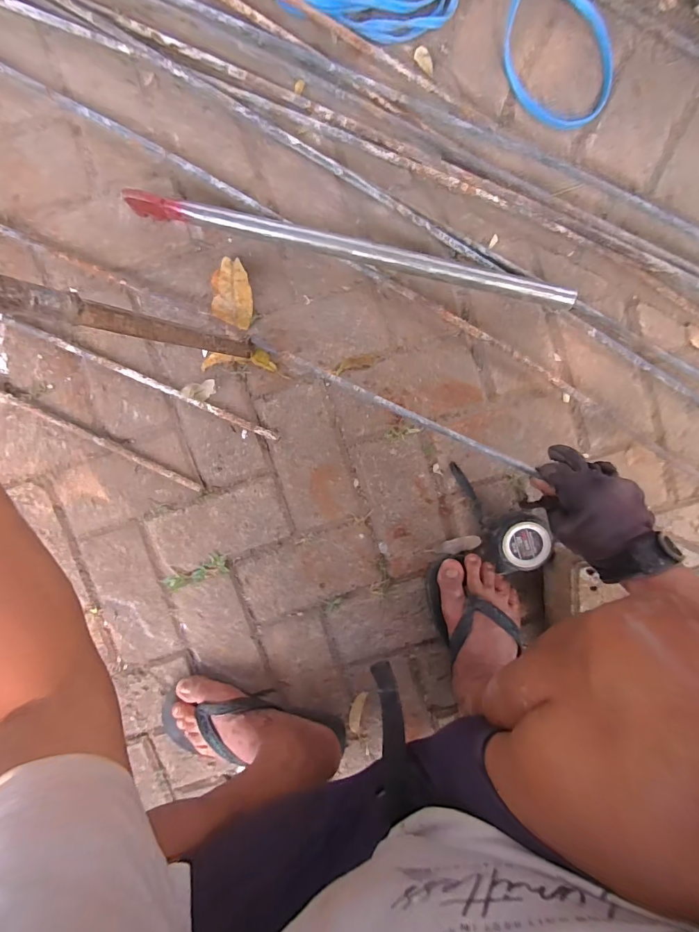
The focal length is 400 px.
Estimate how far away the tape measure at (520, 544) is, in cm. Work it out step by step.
Endpoints: (477, 551), (553, 551)
Actual span: about 10.5 cm
Span in the image = 553 - 477 = 76 px
Distance from the camera = focal length * actual span / span in the image = 400 * 10.5 / 76 = 55.3 cm
